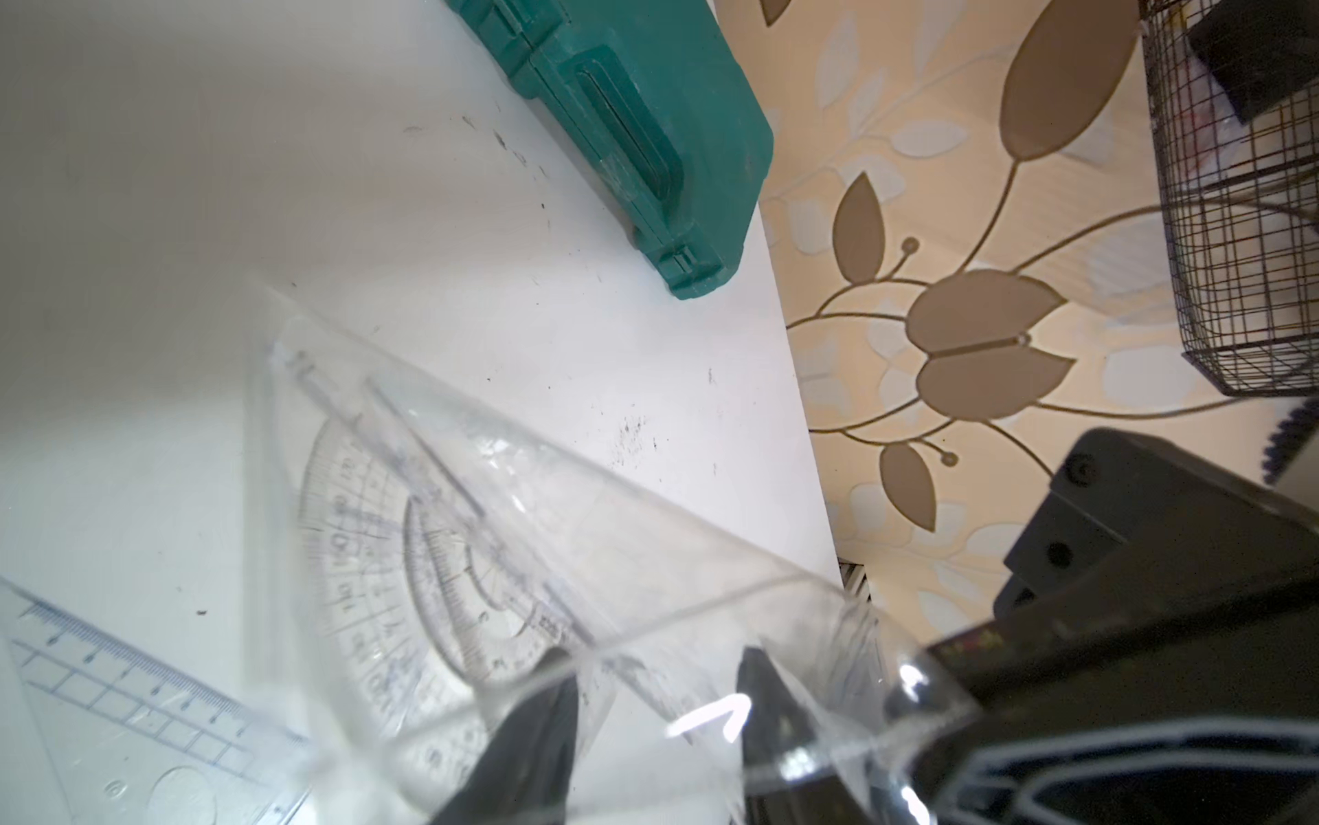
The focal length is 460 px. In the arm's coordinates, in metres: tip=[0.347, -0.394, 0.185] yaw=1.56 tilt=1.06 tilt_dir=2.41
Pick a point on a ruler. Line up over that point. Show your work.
Ruler: at (158, 751)
Going straight down, the gripper lands at: (658, 671)
Offset right in the picture ≈ -0.057 m
Offset up in the picture ≈ -0.038 m
Picture right, in the arm's axes = (cos(yaw), sin(yaw)) = (cos(1.56), sin(1.56)) = (0.011, 1.000)
Picture up, in the arm's axes = (-sin(yaw), cos(yaw)) = (-1.000, 0.011)
Move = offset right × picture right + offset up × picture up = -0.057 × (0.011, 1.000) + (-0.038) × (-1.000, 0.011) = (0.037, -0.057) m
Goal = tip + move = (0.347, -0.394) + (0.037, -0.057) = (0.384, -0.451) m
Distance to move = √(0.037² + (-0.057)²) = 0.068 m
Lined up before moving (within 0.02 m)? 0.068 ≥ 0.02, so no
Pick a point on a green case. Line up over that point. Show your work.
Green case: at (634, 73)
Going straight down, the gripper lands at: (658, 671)
Offset right in the picture ≈ 0.085 m, ignoring height (the point only appears left of the landing spot because of the viewpoint)
Offset up in the picture ≈ 0.287 m
Picture right, in the arm's axes = (cos(yaw), sin(yaw)) = (cos(1.56), sin(1.56)) = (0.011, 1.000)
Picture up, in the arm's axes = (-sin(yaw), cos(yaw)) = (-1.000, 0.011)
Move = offset right × picture right + offset up × picture up = 0.085 × (0.011, 1.000) + 0.287 × (-1.000, 0.011) = (-0.286, 0.088) m
Goal = tip + move = (0.347, -0.394) + (-0.286, 0.088) = (0.061, -0.306) m
Distance to move = √((-0.286)² + 0.088²) = 0.299 m
Lined up before moving (within 0.02 m)? 0.299 ≥ 0.02, so no
